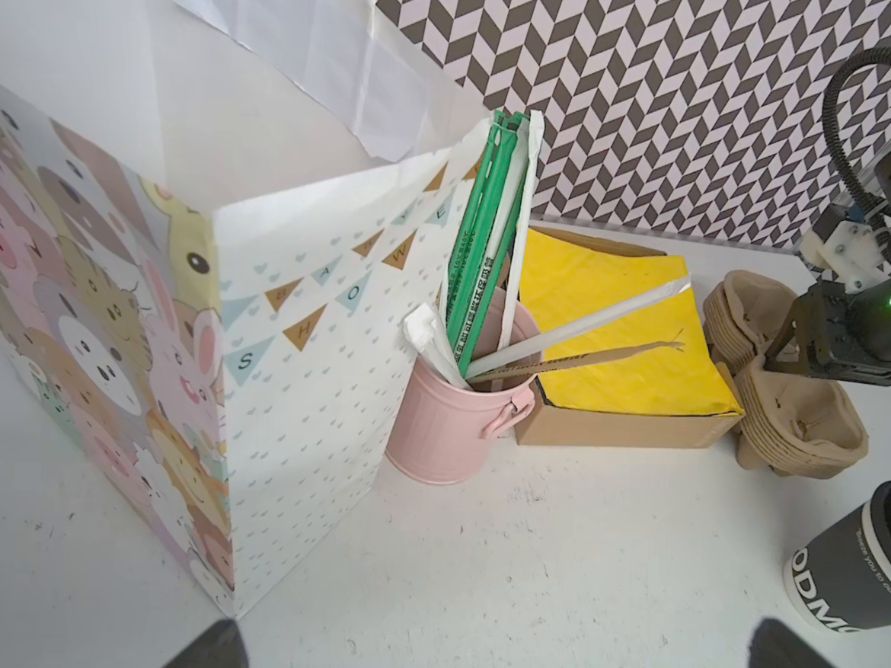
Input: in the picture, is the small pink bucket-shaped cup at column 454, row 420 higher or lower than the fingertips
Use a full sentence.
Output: The small pink bucket-shaped cup at column 454, row 420 is higher in the picture.
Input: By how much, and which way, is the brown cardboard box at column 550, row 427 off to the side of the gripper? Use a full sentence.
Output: The left/right displacement of the brown cardboard box at column 550, row 427 relative to the tool tip is 58 millimeters right.
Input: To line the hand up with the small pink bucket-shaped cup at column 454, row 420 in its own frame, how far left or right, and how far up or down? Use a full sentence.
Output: The sideways and vertical offset from the gripper's axis to the small pink bucket-shaped cup at column 454, row 420 is 17 millimeters left and 97 millimeters down.
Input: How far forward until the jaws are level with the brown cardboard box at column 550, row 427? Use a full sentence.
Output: For the fingertips to be even with the brown cardboard box at column 550, row 427, the arm must advance 297 millimeters.
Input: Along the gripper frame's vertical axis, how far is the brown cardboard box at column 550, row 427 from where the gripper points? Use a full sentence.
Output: The TCP, moving up or down in the tool frame to center on the brown cardboard box at column 550, row 427, needs to go 155 millimeters down.
